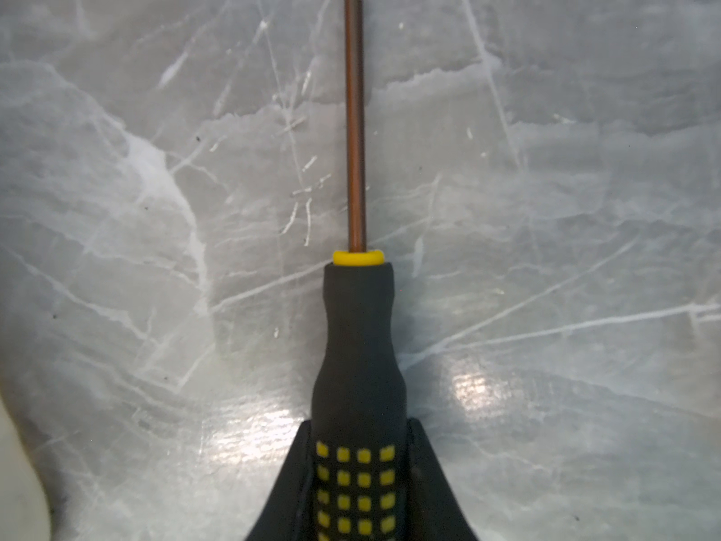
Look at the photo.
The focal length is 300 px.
**Find the depth of the screwdriver @ (357, 337).**
75 millimetres

**From this vantage point, how far off is the spot at (178, 87)?**
86 millimetres

**What's the depth to the spot at (354, 159)?**
83 millimetres

**If I drew a straight line from the screwdriver @ (357, 337) to the spot at (354, 159), how long would it be?**
45 millimetres

**What distance is there between the spot at (114, 322) and the spot at (258, 35)?**
91 millimetres

**Compute the depth of the spot at (258, 35) in camera coordinates.**
83 millimetres

**How far is the spot at (219, 293) from me, looking through this camera?**
95 millimetres

**I'm wondering how far the spot at (339, 369) is from the spot at (219, 293).**
45 millimetres

